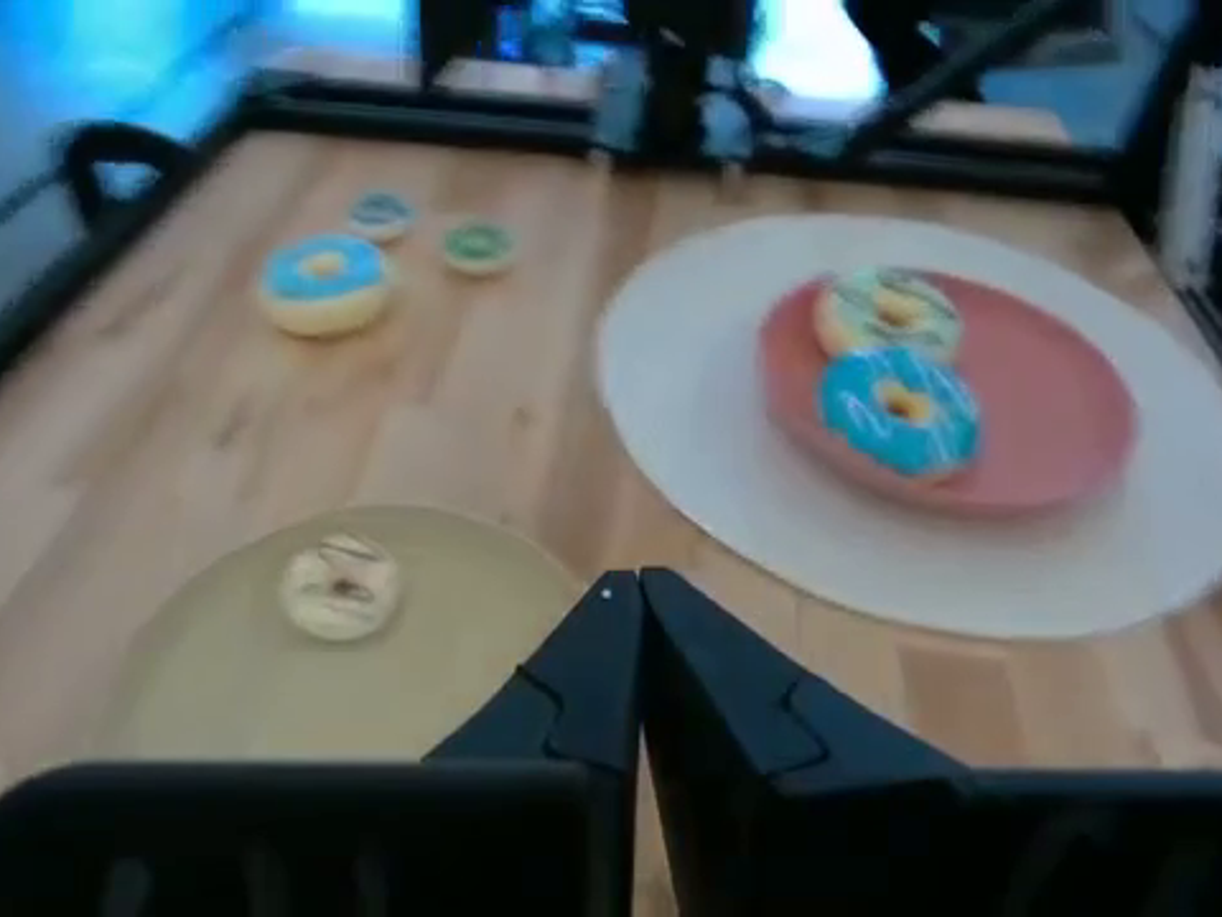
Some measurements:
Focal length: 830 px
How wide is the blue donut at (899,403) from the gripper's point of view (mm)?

82 mm.

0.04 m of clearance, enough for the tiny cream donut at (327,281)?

No.

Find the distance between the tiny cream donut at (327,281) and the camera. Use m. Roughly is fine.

0.50 m.

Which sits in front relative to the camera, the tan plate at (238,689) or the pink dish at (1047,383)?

The tan plate.

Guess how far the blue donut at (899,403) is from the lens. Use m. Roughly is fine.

0.42 m.

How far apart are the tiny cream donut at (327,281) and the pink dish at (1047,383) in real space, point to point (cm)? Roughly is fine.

43 cm.

